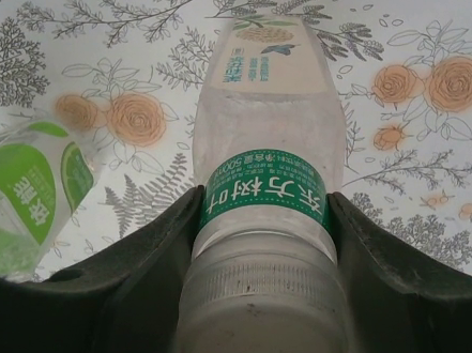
> Which way — left or right — should the gripper slide to avoid the squat green bottle at [2, 210]?
[A] right [B] left
[A]
> For the squat green bottle at [2, 210] to end up at the fitted cap at [263, 317], does it shift right or left?
[A] right [B] left
[A]
> The slim colourless bottle at [263, 119] doesn't move. Which direction in the frame, up or down, does the squat green bottle at [2, 210] have to travel to reach it?
[A] down [B] up
[B]
> Against the slim colourless bottle at [263, 119], is the squat green bottle at [2, 210] positioned right or left in this shot?
[A] right [B] left
[B]
> If the gripper moves 0.01 metres straight forward, do its fingertips undershoot the position level with the slim colourless bottle at [263, 119]?
[A] Yes [B] No
[A]
> Thinking about the slim colourless bottle at [263, 119], would the fitted cap at [263, 317] need to go farther away from the camera or closer to the camera to end up in the same spot?
[A] closer [B] farther
[B]
> To get the slim colourless bottle at [263, 119] to the fitted cap at [263, 317], which way does it have to go in the frame: down or up?
[A] down [B] up
[A]
